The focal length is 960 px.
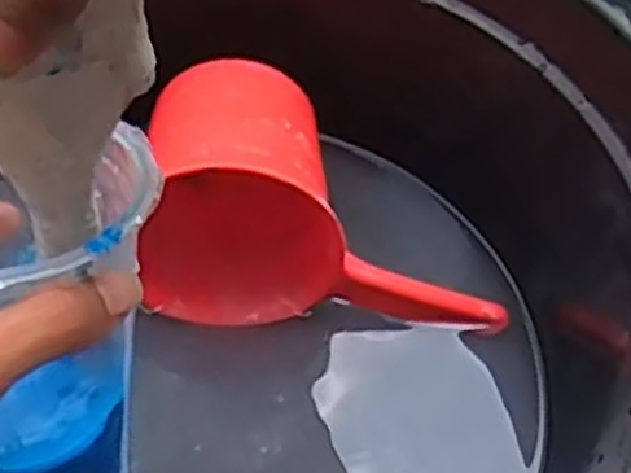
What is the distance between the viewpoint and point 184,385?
24.21 inches

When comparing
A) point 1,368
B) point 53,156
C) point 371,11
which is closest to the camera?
point 1,368

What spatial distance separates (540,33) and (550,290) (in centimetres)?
16.6

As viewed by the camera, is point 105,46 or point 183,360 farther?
point 183,360

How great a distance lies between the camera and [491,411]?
2.413 ft

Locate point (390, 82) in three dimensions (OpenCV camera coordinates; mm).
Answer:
(53, -109, 681)

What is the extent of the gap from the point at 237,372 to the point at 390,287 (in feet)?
0.374

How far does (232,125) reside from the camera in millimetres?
586

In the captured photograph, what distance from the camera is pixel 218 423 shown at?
23.71 inches

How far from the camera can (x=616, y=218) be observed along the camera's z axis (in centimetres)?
55.3

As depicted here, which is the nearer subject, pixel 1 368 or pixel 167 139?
pixel 1 368

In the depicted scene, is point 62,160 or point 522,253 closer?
point 62,160

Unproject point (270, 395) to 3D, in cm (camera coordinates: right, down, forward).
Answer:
(-2.9, 10.2, 61.6)

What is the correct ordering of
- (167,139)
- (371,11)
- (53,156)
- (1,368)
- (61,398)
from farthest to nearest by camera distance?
(371,11) > (167,139) > (61,398) > (53,156) > (1,368)

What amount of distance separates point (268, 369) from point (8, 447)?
33.1 cm

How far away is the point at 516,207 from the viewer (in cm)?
64.5

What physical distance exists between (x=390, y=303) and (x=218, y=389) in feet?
0.408

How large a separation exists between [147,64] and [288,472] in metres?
0.375

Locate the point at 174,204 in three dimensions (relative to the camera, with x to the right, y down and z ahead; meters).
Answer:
(-0.105, -0.024, 0.716)

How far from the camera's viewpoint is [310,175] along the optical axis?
59.6 centimetres

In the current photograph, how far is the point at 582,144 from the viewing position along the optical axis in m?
0.572

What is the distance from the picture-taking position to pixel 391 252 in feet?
2.325

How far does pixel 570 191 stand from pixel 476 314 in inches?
4.08
